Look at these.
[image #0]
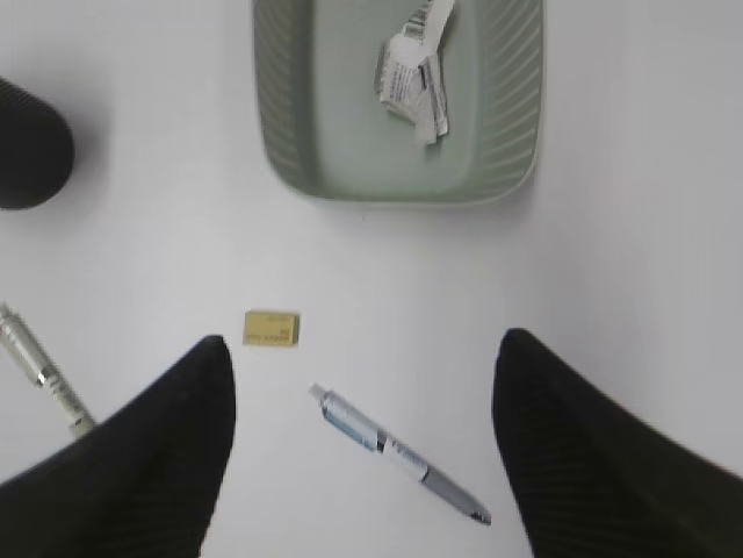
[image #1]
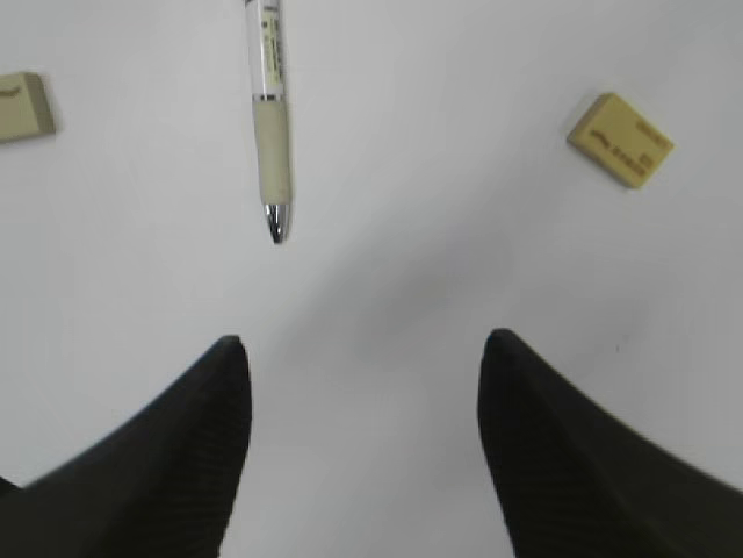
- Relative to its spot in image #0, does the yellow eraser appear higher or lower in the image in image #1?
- higher
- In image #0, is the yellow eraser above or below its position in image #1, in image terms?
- below
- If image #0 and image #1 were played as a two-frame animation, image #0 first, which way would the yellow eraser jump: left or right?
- right
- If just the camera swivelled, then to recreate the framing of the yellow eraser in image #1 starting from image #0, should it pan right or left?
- left
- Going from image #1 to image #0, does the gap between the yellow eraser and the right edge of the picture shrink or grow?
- grow
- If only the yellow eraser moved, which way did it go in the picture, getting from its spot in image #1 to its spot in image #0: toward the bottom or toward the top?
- toward the bottom
